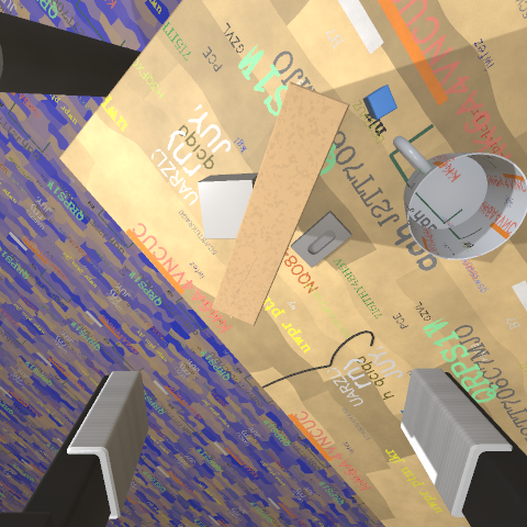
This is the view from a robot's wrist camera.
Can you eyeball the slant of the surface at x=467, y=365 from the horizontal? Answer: about 0°
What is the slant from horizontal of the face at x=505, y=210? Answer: about 84°
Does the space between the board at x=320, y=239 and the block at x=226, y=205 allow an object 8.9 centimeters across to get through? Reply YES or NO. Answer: NO
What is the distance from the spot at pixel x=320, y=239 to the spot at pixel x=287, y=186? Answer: about 25.7 centimeters
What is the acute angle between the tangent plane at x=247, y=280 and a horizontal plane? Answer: about 0°
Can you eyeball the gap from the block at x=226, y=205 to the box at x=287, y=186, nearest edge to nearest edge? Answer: about 0.5 centimeters
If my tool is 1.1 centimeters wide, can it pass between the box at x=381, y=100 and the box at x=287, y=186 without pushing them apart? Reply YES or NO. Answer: YES
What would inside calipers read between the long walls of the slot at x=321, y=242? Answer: about 1.5 centimeters
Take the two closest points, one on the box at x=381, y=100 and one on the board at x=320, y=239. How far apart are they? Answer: about 10.4 centimeters
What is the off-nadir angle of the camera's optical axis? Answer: about 24°
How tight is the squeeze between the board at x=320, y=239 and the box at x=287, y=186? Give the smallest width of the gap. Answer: about 1.5 centimeters
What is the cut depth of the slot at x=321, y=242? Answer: about 0.8 centimeters
